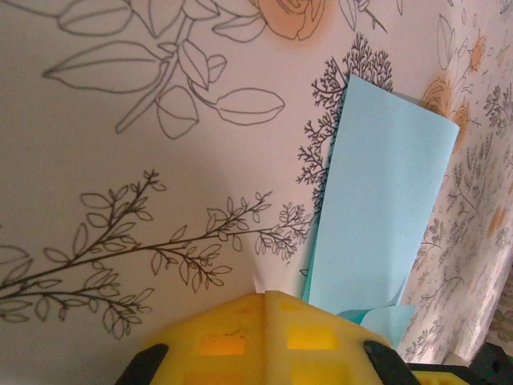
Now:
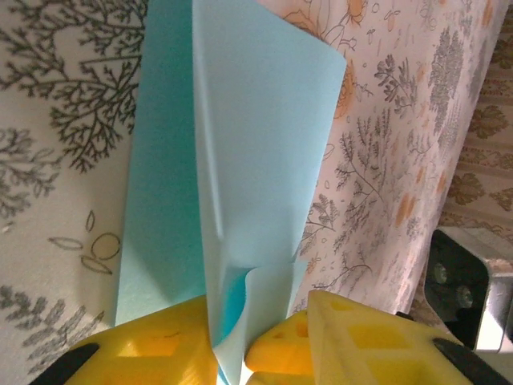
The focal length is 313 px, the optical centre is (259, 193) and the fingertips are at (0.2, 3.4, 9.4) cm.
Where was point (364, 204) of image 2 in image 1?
[464, 222]
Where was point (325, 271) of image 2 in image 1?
[430, 283]
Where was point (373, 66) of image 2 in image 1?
[483, 100]
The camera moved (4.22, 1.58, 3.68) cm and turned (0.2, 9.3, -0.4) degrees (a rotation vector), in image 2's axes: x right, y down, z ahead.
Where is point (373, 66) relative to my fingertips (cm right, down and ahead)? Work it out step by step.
Match in image 1: (483, 100)
Lens distortion: small
With the camera's turn undone = (483, 100) rotated by (-0.2, -9.3, 0.4) degrees = (414, 111)
Disparity in y = 111 − 66 = 45 px
Pixels from centre = 111 − 193 = -82 px
Depth = (focal length × move down − pixels from centre × move ahead) ÷ disparity = (313 × 1.58 − (-82) × 3.68) ÷ 45 = (494.54 − (-301.76)) ÷ 45 = 796.3 ÷ 45 = 17.7 cm
Right of the camera = (x − centre x) × depth ÷ focal length = (373 − 259) × 17.7 ÷ 313 = 6.4 cm
Down from the camera = (y − centre y) × depth ÷ focal length = (66 − 193) × 17.7 ÷ 313 = -7.2 cm
Offset = (right, down, depth) − fingertips = (6.4, -7.2, 17.7) − (0.2, 3.4, 9.4) = (6.2, -10.6, 8.3) cm
If I closed now, would that point be between the fingertips? no
